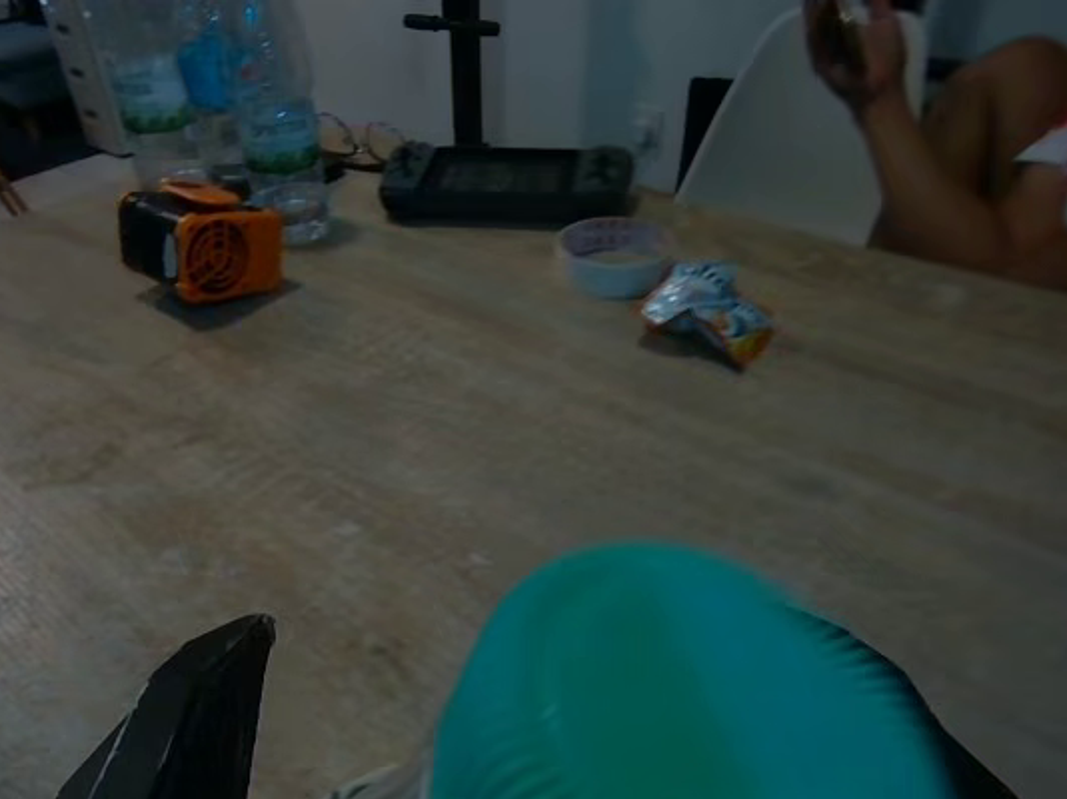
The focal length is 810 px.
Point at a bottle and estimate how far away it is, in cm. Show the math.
Location: (266, 34)
Edge pixels: (240, 126), (316, 116)
Size in the image = √((316 − 240)² + (126 − 116)²) = 77 px
Real size ≈ 4.9 cm
Depth = focal length × real size ÷ size in the image = 810 × 4.9 ÷ 77 = 51.5 cm
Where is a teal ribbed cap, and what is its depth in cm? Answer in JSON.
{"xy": [676, 774], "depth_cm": 6.6}
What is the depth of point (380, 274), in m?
0.514
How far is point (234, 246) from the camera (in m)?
0.474
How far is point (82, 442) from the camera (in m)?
0.400
